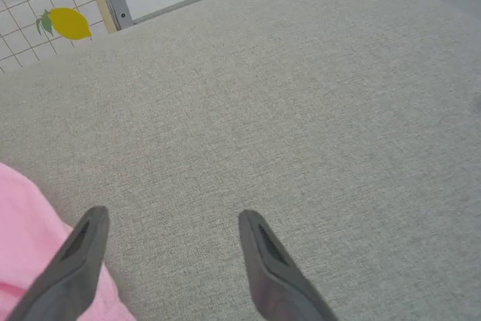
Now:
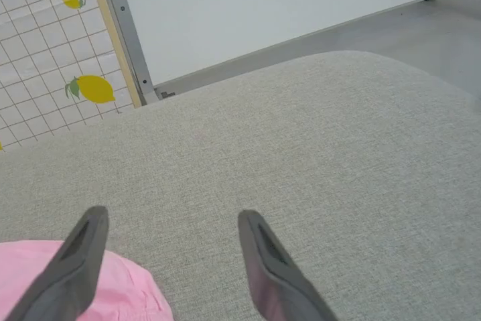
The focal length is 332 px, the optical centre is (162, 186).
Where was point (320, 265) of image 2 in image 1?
[285, 174]
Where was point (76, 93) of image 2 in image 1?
[48, 29]
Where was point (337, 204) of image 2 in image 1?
[306, 116]
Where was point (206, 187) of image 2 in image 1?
[176, 107]
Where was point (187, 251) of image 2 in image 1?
[154, 168]
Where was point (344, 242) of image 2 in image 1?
[310, 151]
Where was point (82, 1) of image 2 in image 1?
out of view
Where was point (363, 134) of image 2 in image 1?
[339, 46]
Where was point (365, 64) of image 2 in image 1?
out of view
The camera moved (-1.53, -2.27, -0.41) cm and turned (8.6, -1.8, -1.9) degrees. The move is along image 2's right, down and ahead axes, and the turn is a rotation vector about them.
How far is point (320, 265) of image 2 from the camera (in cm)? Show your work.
In image 1: (285, 174)
Lens distortion: small
Corrected for the turn = (285, 174) rotated by (-8.6, 1.8, 1.9) degrees = (297, 229)
Disparity in y = 229 − 265 = -36 px
Pixels from centre = 229 − 186 = 43 px
Depth = (focal length × move down − pixels from centre × move ahead) / disparity = (332 × (-2.27) − 43 × (-0.41)) / (-36) = (-753.64 − (-17.63)) / (-36) = -736.01 / (-36) = 20.4 cm
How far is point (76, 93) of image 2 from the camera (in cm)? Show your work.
In image 1: (48, 29)
Lens distortion: small
Corrected for the turn = (48, 29) rotated by (-8.6, 1.8, 1.9) degrees = (70, 84)
Disparity in y = 84 − 93 = -9 px, too small to triangulate
Depth by eye ≈ 85.3 cm
